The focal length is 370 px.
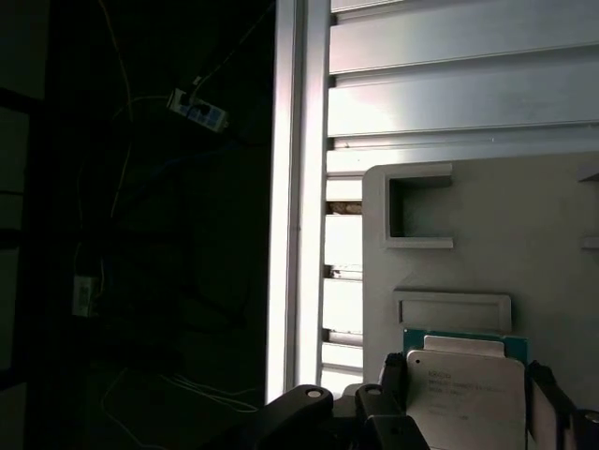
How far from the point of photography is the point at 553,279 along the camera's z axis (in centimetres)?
16.0

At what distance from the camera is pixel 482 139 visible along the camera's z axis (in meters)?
0.177

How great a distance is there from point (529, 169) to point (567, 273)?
48mm

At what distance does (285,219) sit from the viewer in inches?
8.37

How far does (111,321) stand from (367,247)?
57.73 inches

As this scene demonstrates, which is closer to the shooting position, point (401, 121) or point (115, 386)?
point (401, 121)

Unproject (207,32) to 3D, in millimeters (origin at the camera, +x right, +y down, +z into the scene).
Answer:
(-300, -662, 1221)

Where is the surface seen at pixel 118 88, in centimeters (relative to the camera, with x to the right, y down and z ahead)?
(-69.1, -55.3, 141.8)

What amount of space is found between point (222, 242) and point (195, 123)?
41.3 cm

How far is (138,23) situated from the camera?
1.373 metres

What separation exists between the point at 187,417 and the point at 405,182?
1315 mm

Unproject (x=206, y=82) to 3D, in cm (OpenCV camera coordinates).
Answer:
(-30.1, -49.2, 121.9)

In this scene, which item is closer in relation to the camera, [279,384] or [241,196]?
[279,384]

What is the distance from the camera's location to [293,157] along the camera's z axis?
214 mm

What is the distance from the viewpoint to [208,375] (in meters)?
1.202

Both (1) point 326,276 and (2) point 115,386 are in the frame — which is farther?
(2) point 115,386

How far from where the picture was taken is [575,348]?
15.6 cm

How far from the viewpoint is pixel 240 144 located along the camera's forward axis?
115.5 centimetres

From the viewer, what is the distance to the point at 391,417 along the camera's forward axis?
0.327 ft

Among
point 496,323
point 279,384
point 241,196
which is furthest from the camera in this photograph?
point 241,196

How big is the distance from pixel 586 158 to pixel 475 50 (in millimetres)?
71

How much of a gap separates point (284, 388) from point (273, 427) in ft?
0.376

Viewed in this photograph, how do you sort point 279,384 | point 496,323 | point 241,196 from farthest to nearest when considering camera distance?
1. point 241,196
2. point 279,384
3. point 496,323
